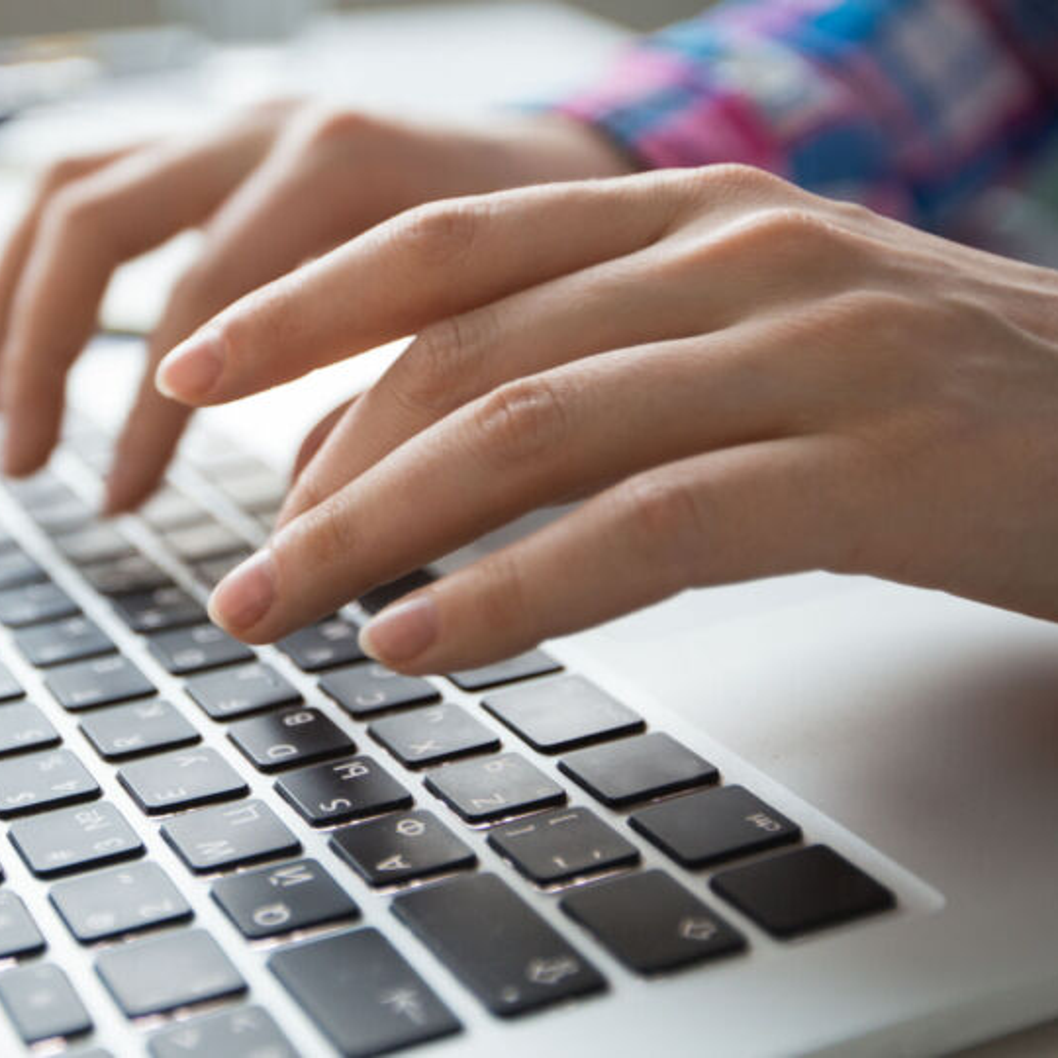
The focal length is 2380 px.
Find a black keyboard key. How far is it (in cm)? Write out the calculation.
Position in the image: (496, 945)
Endpoints: (404, 894), (586, 994)
Apparent size = sqrt((586 - 404)^2 + (994 - 894)^2) = 208 px
Real size ≈ 1.9 cm
Depth = focal length * real size / apparent size = 2380 * 1.9 / 208 = 21.7 cm
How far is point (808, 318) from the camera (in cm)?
25.7
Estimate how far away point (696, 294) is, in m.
0.266
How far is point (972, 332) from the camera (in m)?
0.259
